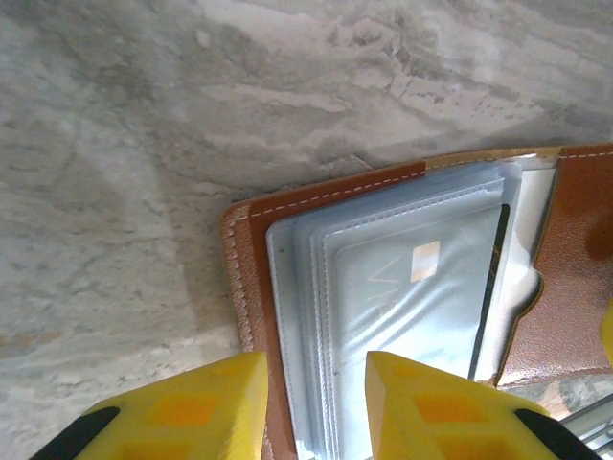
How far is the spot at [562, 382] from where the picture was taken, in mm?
Maybe 211 mm.
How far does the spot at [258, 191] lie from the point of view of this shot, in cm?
Estimated at 9 cm.
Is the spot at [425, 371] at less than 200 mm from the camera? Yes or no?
Yes.
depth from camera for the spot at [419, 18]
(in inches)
Roughly 3 in.
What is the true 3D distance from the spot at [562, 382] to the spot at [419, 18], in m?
Approximately 0.22 m.
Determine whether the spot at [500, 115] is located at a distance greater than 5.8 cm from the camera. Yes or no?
Yes.
